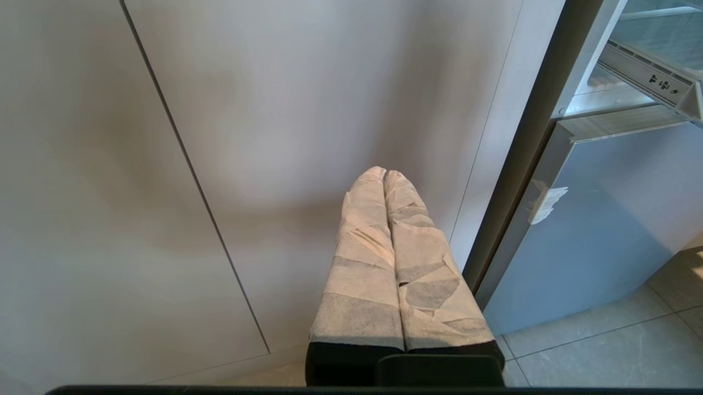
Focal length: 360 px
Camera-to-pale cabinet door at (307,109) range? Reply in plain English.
It's roughly 0.483 m from the lens.
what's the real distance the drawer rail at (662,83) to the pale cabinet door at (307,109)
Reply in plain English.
I get 0.490 m.
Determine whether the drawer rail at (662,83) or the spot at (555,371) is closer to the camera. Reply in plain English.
The drawer rail at (662,83) is nearer the lens.
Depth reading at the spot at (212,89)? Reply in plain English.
That's 0.428 m.
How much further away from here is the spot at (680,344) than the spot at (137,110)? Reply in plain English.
Around 0.705 m deeper.
